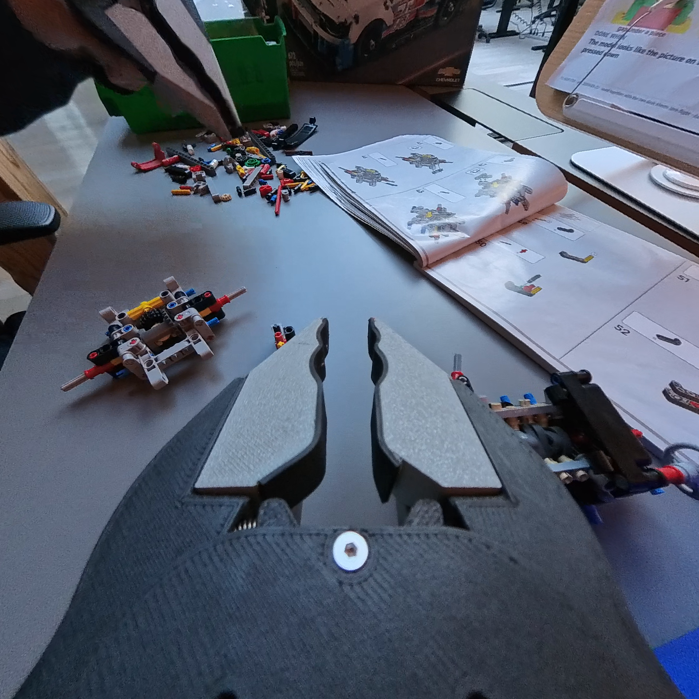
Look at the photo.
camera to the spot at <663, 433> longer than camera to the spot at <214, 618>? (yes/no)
Yes.
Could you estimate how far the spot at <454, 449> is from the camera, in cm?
7.2
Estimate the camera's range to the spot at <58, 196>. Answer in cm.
169.5
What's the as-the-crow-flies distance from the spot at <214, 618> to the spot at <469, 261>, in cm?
28.5
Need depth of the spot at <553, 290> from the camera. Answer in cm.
24.1
